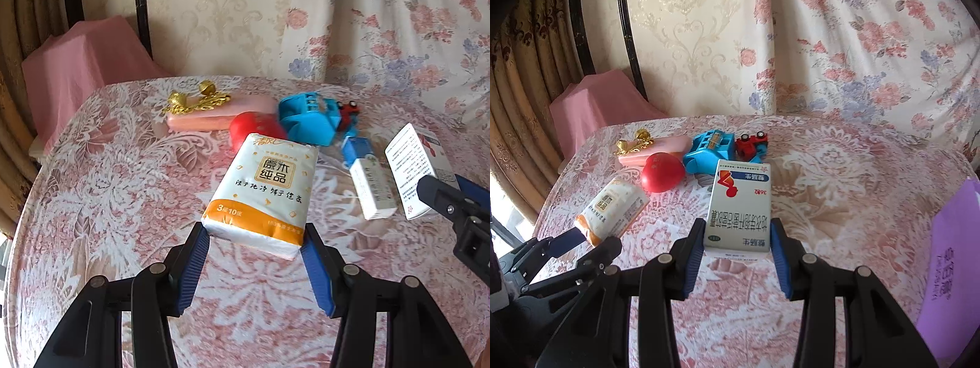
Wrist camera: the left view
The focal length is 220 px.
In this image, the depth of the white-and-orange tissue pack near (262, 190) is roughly 11.2 centimeters.
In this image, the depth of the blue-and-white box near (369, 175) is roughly 22.5 centimeters.
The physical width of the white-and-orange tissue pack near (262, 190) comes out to 4.9 centimeters.
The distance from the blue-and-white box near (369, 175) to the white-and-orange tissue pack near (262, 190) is 17.2 centimeters.
